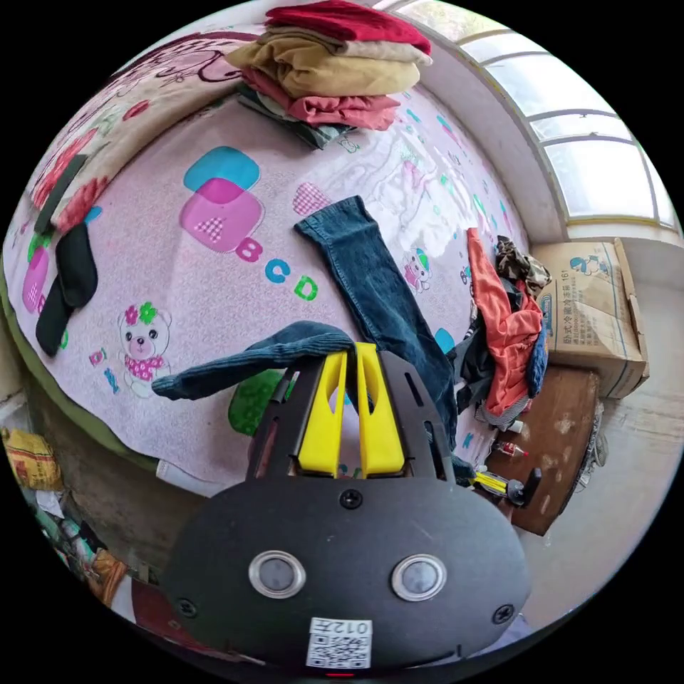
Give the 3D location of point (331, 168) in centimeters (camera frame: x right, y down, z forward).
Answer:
(-3.5, -49.8, 42.6)

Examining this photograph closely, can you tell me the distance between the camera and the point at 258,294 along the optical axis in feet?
1.247

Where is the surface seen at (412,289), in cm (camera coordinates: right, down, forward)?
(21.5, -18.1, 59.2)

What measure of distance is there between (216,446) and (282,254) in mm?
440

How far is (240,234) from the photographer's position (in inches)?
13.74

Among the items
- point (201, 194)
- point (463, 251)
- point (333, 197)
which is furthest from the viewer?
point (463, 251)

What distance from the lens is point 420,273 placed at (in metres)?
0.606

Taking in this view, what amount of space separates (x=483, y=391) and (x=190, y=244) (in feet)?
3.887

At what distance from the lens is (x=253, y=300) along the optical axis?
376 mm

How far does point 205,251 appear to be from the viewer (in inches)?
12.55

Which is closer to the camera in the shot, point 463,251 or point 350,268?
point 350,268

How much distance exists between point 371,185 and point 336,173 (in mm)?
119

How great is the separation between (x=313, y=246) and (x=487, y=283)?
833 mm

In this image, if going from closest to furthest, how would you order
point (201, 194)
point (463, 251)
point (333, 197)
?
1. point (201, 194)
2. point (333, 197)
3. point (463, 251)

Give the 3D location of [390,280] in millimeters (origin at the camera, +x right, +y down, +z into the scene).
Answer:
(127, -187, 531)

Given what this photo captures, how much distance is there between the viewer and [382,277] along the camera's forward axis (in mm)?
520

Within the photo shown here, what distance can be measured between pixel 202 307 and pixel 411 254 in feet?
1.944

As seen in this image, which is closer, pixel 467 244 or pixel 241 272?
pixel 241 272

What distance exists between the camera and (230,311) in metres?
0.358

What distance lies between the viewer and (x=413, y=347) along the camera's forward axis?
21.13 inches

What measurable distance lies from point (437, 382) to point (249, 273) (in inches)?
24.66

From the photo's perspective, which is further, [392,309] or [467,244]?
[467,244]

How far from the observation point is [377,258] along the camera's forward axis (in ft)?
1.652
